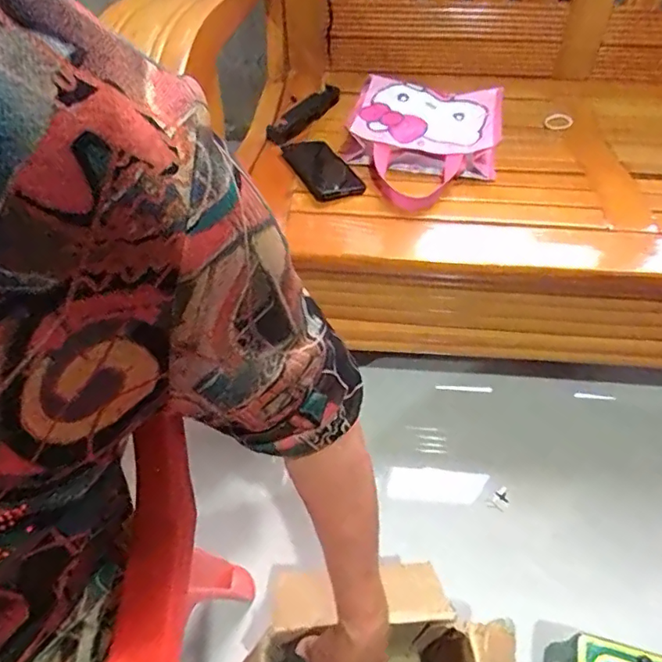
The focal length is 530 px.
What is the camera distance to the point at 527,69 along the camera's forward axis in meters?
1.077

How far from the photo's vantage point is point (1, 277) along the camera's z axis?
0.510 feet

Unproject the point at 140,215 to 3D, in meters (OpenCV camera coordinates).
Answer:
(-0.060, -0.036, 0.169)

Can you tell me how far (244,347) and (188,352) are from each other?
36mm

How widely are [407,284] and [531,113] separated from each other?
0.524 metres

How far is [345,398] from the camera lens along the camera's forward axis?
355 mm

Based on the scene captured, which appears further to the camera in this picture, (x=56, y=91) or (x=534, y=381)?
(x=534, y=381)

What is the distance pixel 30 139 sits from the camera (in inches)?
5.86

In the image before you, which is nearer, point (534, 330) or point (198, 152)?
point (198, 152)

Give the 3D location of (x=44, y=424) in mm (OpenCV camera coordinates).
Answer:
(-97, 32, 181)

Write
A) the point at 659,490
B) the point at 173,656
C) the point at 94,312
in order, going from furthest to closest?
the point at 659,490 > the point at 173,656 > the point at 94,312

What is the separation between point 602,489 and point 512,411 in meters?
0.195

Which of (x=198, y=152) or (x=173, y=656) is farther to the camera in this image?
(x=173, y=656)

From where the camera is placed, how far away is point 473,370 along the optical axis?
100.1cm

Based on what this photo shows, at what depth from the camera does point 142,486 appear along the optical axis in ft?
1.005

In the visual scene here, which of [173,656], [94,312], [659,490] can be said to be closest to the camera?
[94,312]

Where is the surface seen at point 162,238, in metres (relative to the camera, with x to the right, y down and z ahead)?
(-0.055, -0.030, 0.175)

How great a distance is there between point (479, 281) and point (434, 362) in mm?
329

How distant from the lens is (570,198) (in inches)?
30.04

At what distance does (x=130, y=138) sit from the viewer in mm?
164

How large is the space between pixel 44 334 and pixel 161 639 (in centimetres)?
19.6

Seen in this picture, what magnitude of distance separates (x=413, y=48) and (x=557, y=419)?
0.784 meters

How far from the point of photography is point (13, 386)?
0.550 feet
